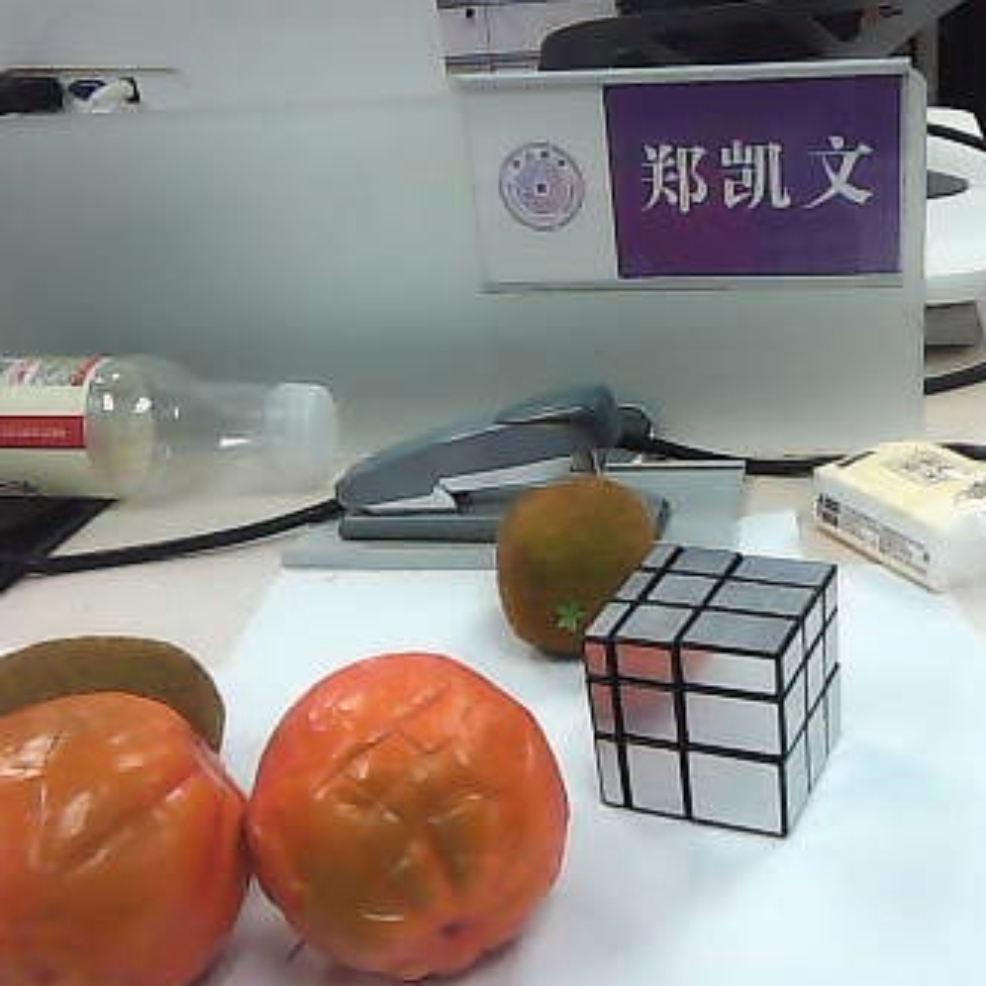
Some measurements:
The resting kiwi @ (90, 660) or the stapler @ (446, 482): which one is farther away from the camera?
The stapler
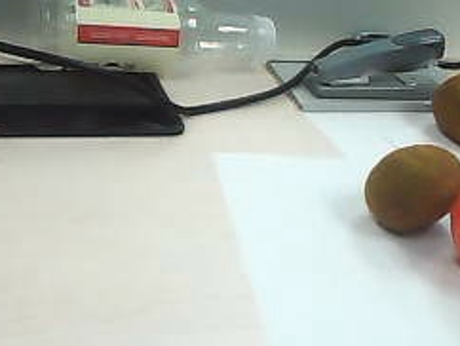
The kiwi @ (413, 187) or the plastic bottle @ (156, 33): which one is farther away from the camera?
The plastic bottle
